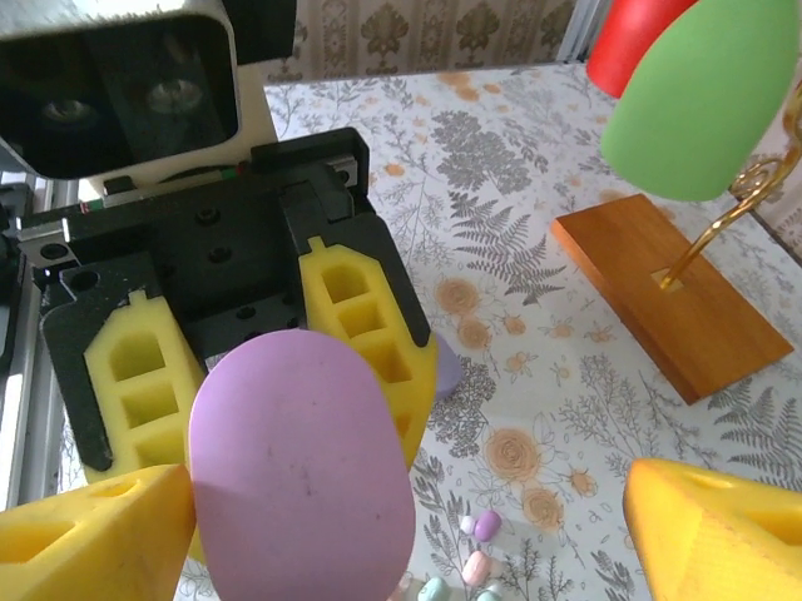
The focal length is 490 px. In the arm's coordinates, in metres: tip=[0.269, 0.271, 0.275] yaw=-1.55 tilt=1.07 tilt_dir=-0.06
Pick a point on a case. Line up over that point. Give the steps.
Case: at (301, 476)
Spot straight below the gripper: (410, 487)
Gap right in the picture ≈ -0.021 m
Gap up in the picture ≈ 0.001 m
Picture right, in the arm's axes = (cos(yaw), sin(yaw)) = (cos(-1.55), sin(-1.55)) = (0.021, -1.000)
Picture up, in the arm's axes = (-sin(yaw), cos(yaw)) = (1.000, 0.021)
Move = gap right × picture right + gap up × picture up = -0.021 × (0.021, -1.000) + 0.001 × (1.000, 0.021) = (0.001, 0.021) m
Goal = tip + move = (0.269, 0.271) + (0.001, 0.021) = (0.270, 0.292) m
Distance to move = √(0.001² + 0.021²) = 0.021 m
Lined up already (within 0.02 m)? 0.021 ≥ 0.02, so no
